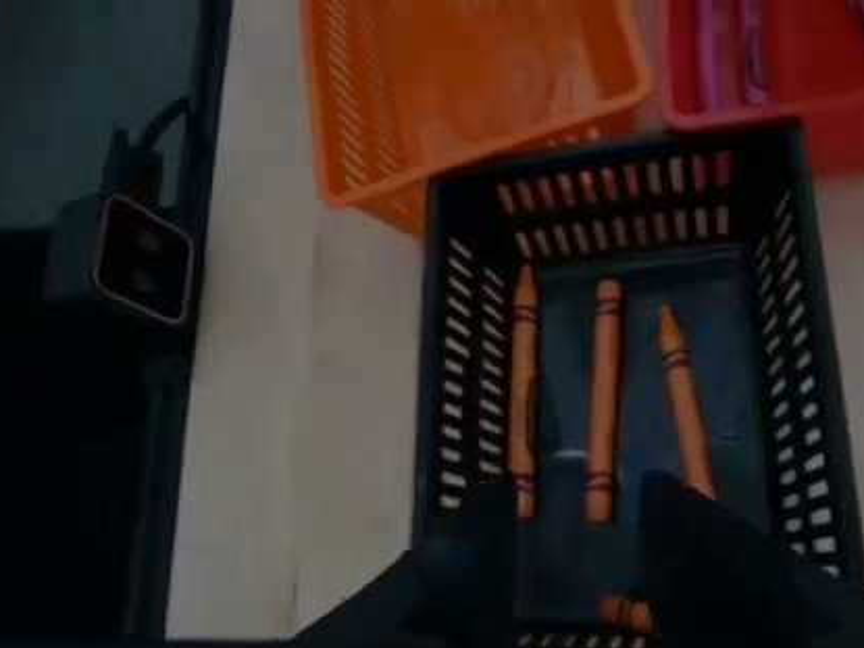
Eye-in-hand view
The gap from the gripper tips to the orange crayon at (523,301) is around 14.3 cm.
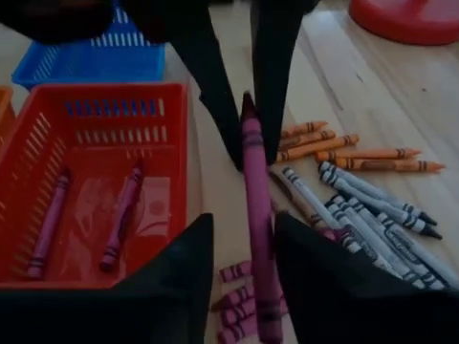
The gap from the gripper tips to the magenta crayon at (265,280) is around 1.9 cm.
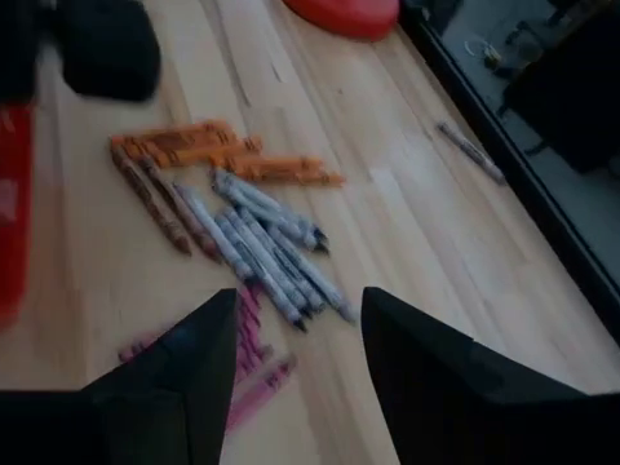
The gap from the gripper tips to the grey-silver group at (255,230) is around 16.7 cm.
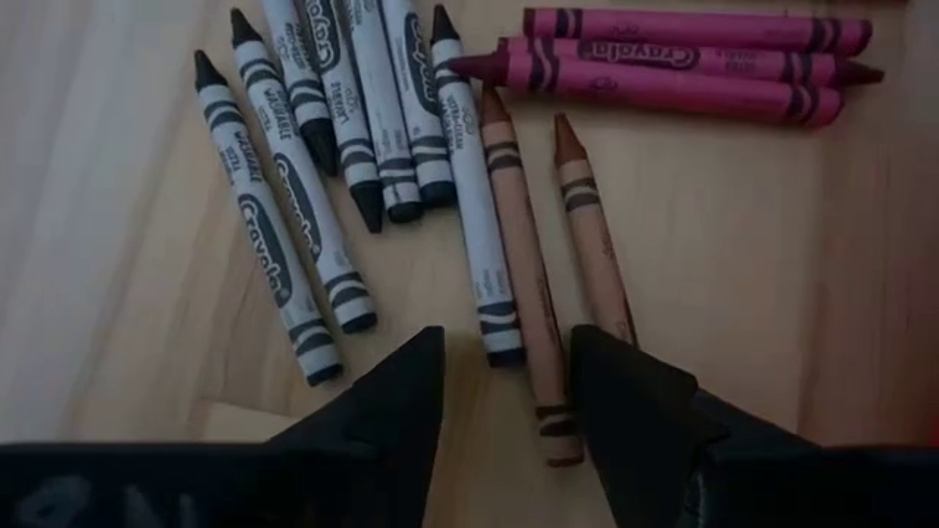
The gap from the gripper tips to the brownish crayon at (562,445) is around 2.2 cm.
